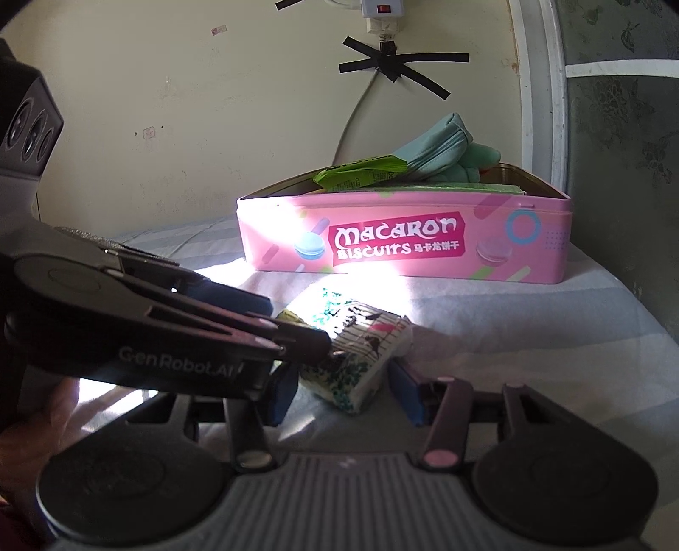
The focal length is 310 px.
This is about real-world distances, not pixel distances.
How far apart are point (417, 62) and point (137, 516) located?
0.60 meters

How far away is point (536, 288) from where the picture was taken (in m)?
0.22

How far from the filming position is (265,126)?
0.50m

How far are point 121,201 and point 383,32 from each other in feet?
2.08

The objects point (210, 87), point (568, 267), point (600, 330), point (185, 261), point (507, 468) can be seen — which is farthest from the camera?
point (210, 87)

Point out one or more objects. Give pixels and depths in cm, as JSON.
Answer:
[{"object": "pack", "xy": [357, 352], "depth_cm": 12.7}]

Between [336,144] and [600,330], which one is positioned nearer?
[600,330]

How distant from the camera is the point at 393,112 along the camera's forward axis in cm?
48.3

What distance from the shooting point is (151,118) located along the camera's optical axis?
0.48 metres

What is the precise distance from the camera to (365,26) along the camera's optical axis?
40.2 centimetres

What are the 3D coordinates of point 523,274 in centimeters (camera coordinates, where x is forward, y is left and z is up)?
(22.4, -13.7, 1.3)

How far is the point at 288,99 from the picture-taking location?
47.4cm

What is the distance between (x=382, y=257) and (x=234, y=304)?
127 mm

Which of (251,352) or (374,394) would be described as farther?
(374,394)

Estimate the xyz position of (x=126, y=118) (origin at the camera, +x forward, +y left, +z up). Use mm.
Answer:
(470, 464, 361)

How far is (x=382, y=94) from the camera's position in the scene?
1.531 feet

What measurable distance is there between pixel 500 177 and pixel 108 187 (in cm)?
79.7

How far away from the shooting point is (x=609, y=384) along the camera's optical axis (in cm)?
12.8
